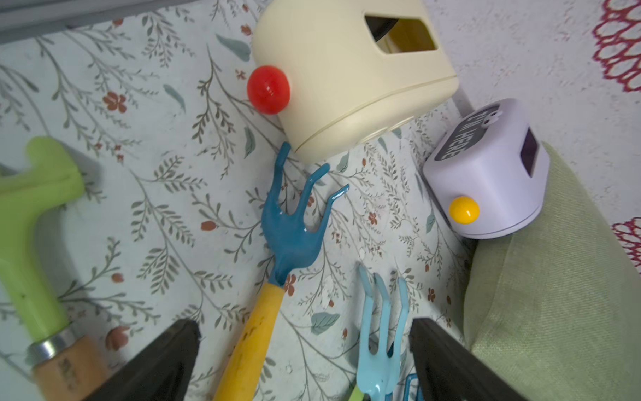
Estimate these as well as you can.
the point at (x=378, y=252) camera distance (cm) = 26.4
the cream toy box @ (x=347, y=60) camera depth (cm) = 15.0
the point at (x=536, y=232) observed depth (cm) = 29.4
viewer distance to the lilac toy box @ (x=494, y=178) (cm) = 26.5
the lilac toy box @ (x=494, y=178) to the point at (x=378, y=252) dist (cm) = 14.6
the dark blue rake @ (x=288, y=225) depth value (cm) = 18.7
